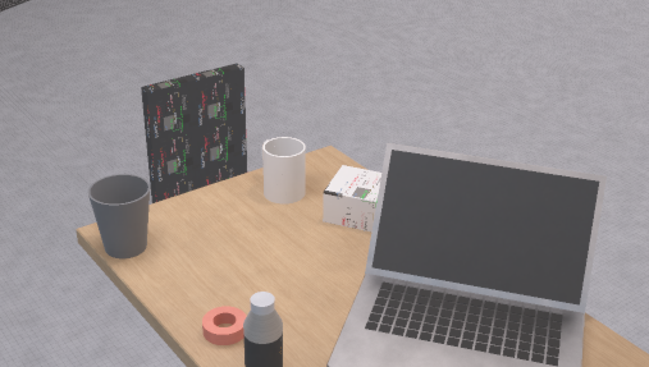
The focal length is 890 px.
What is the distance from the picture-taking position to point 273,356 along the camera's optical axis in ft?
3.669

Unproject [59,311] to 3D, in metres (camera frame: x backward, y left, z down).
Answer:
(-2.700, 0.793, 0.384)

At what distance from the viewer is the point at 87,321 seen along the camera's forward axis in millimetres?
2661

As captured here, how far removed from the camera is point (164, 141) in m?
2.894

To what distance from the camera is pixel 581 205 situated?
4.178 ft

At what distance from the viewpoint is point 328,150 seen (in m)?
1.694

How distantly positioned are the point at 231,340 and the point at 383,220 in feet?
0.967

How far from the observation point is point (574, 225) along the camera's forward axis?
4.179 feet

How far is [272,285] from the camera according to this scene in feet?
4.354

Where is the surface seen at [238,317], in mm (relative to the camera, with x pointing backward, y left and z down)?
(-1232, 118, 185)

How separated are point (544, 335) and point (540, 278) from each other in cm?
9.6

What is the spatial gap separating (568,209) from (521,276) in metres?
0.120

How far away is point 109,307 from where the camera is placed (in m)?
2.719

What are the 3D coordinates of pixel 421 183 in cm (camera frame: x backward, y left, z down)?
(-132.8, -14.5, 0.0)

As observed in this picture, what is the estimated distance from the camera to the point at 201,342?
1217 millimetres

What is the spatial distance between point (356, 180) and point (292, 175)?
0.359ft
